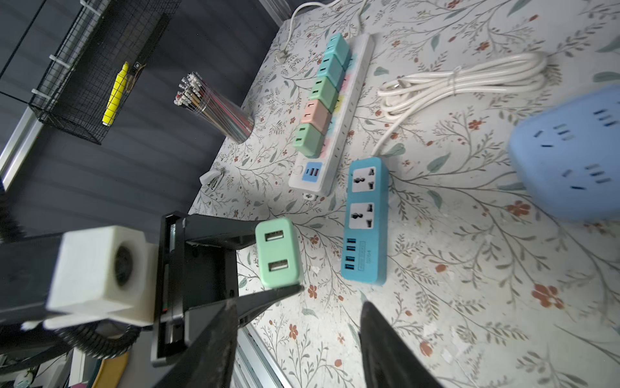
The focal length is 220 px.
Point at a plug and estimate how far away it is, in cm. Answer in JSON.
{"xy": [278, 252], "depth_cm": 14.1}
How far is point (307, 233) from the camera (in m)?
0.378
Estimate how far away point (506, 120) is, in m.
0.253
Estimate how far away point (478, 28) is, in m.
0.309
